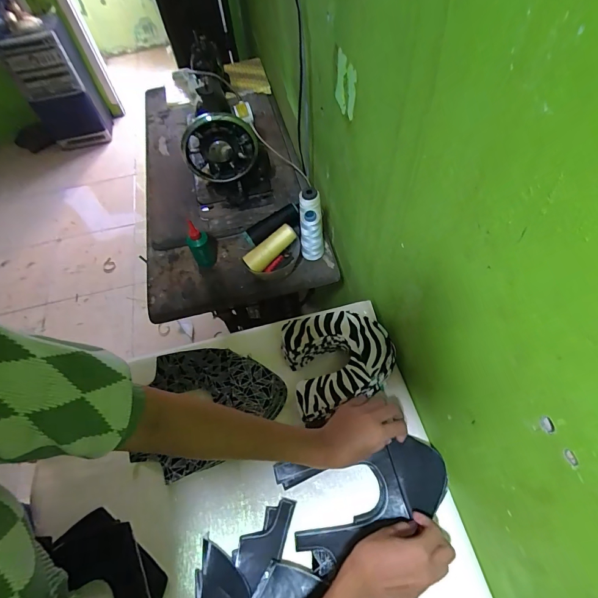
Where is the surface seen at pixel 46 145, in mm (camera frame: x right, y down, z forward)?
(-1495, -906, 2082)

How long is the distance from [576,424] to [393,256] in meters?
0.32

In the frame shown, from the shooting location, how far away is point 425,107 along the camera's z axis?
32.8 centimetres

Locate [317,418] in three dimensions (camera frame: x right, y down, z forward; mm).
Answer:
(27, 179, 529)

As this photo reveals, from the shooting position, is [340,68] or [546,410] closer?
[546,410]

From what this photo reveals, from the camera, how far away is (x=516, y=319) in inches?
11.09

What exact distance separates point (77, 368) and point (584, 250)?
359mm

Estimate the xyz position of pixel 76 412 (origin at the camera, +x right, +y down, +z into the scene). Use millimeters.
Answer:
(-175, 89, 275)

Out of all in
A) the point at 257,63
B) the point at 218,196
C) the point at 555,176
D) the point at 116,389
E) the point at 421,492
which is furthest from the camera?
the point at 257,63

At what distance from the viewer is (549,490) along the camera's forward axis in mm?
286

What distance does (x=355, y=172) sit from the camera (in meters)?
0.64

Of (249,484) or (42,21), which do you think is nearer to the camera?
(249,484)

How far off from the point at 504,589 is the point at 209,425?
1.285ft

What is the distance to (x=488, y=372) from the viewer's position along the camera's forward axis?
34.4 centimetres

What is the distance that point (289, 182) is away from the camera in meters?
0.85

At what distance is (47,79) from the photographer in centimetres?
171.1

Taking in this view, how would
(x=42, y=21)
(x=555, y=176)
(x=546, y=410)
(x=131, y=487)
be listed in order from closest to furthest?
(x=555, y=176)
(x=546, y=410)
(x=131, y=487)
(x=42, y=21)

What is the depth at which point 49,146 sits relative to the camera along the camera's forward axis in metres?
2.10

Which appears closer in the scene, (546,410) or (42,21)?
(546,410)

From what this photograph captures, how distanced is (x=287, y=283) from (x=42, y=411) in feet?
1.63

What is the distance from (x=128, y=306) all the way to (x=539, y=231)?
1.66m

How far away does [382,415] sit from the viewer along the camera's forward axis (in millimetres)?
469

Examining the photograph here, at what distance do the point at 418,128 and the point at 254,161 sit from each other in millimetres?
428
